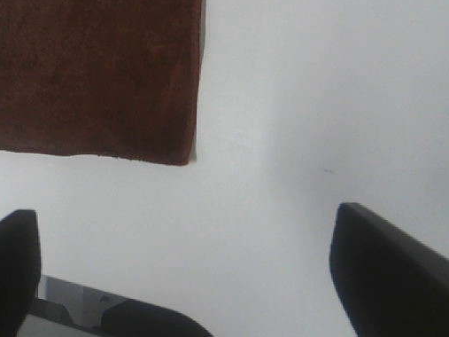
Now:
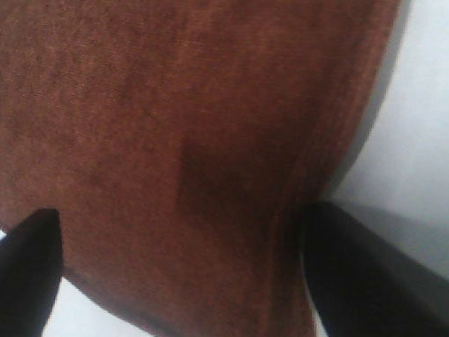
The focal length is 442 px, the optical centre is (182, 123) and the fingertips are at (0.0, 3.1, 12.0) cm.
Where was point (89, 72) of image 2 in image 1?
[46, 13]
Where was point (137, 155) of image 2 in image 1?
[82, 53]
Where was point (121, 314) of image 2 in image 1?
[81, 154]
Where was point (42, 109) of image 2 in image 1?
[11, 48]
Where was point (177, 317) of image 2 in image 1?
[115, 140]
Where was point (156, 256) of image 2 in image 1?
[99, 110]
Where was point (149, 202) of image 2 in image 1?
[91, 79]
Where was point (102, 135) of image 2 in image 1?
[57, 49]
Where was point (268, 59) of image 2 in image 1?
out of view
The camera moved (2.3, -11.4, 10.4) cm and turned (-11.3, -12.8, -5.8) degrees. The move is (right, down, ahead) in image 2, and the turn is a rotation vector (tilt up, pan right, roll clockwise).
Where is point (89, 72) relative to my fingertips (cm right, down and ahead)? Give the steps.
Match in image 1: (46, 13)
Lens distortion: small
With the camera's turn undone = (46, 13) rotated by (11.3, 12.8, 5.8) degrees = (159, -88)
Disparity in y = -88 − 72 = -160 px
Pixels from centre = -88 − 123 = -211 px
Depth = (focal length × move down − pixels from centre × move ahead) / disparity = (442 × (-11.4) − (-211) × 10.4) / (-160) = (-5038.8 − (-2194.4)) / (-160) = -2844.4 / (-160) = 17.8 cm
Right of the camera = (x − centre x) × depth / focal length = (89 − 182) × 17.8 / 442 = -3.7 cm
Down from the camera = (y − centre y) × depth / focal length = (72 − 123) × 17.8 / 442 = -2.1 cm
Offset = (right, down, depth) − fingertips = (-3.7, -2.1, 17.8) − (0.0, 3.1, 12.0) = (-3.7, -5.2, 5.8) cm
Would the fingertips close on that exact spot? no
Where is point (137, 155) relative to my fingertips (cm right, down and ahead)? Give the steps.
Match in image 1: (82, 53)
Lens distortion: small
With the camera's turn undone = (82, 53) rotated by (11.3, 12.8, 5.8) degrees = (192, -43)
Disparity in y = -43 − 155 = -198 px
Pixels from centre = -43 − 123 = -166 px
Depth = (focal length × move down − pixels from centre × move ahead) / disparity = (442 × (-11.4) − (-166) × 10.4) / (-198) = (-5038.8 − (-1726.4)) / (-198) = -3312.4 / (-198) = 16.7 cm
Right of the camera = (x − centre x) × depth / focal length = (137 − 182) × 16.7 / 442 = -1.7 cm
Down from the camera = (y − centre y) × depth / focal length = (155 − 123) × 16.7 / 442 = 1.2 cm
Offset = (right, down, depth) − fingertips = (-1.7, 1.2, 16.7) − (0.0, 3.1, 12.0) = (-1.7, -1.9, 4.7) cm
Would the fingertips close on that exact spot? no
